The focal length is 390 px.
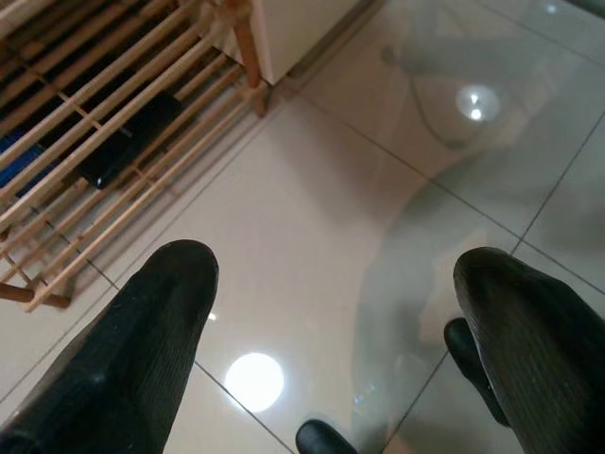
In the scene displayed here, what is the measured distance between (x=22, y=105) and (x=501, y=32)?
0.95 metres

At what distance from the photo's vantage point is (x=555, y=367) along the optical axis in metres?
0.06

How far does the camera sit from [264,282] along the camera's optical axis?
0.70 metres

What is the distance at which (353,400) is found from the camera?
638 millimetres

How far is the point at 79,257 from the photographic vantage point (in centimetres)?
66.3

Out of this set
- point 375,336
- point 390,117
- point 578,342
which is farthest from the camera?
point 390,117

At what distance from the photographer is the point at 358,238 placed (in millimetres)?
736

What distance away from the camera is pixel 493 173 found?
0.80 m

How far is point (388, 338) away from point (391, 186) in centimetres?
30.0

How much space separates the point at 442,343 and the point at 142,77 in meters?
0.64

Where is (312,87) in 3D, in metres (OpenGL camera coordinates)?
(0.011, 0.304, -0.833)

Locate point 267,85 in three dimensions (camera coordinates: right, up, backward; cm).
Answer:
(-8.3, 29.8, -80.6)

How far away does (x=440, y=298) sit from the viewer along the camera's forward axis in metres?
0.69

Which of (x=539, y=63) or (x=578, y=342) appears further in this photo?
(x=539, y=63)

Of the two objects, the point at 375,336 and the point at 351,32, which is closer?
the point at 375,336

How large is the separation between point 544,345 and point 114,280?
748mm

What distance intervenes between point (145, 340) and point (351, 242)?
68.0 cm

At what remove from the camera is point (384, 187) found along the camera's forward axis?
0.78 metres

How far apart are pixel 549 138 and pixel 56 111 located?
2.981ft

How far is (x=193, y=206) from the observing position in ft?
2.44

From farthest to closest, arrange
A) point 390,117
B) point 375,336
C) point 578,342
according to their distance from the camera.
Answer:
point 390,117 → point 375,336 → point 578,342

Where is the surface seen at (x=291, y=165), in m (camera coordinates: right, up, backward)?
(-0.032, 0.127, -0.781)

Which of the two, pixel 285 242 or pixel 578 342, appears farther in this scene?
pixel 285 242
